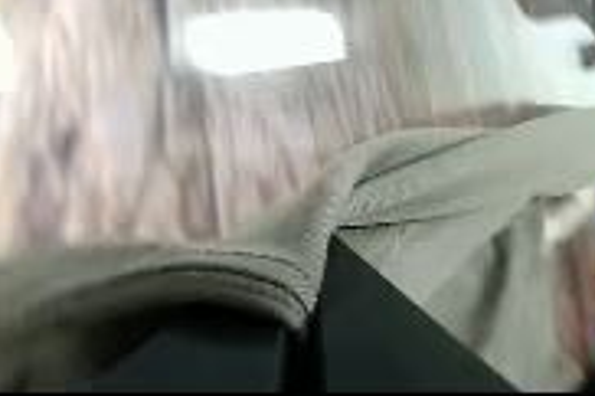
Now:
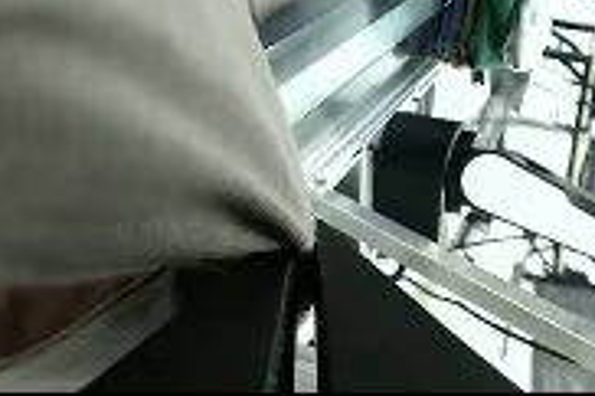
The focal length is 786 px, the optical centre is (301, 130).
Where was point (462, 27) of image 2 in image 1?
out of view
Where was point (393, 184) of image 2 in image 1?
out of view
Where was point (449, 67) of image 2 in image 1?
out of view
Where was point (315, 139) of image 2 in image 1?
out of view
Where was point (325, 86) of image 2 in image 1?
out of view
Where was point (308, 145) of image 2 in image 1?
out of view
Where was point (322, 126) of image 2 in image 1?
out of view
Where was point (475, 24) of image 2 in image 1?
out of view
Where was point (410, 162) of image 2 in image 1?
out of view
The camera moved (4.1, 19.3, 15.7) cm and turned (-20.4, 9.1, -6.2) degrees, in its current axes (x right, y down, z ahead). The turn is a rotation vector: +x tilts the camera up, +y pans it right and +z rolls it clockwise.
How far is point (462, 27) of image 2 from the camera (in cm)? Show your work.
Match in image 1: out of view, so can't triangulate
Estimated depth ≈ 95.9 cm
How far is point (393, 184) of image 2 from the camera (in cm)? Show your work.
Match in image 1: out of view, so can't triangulate
Estimated depth ≈ 76.5 cm
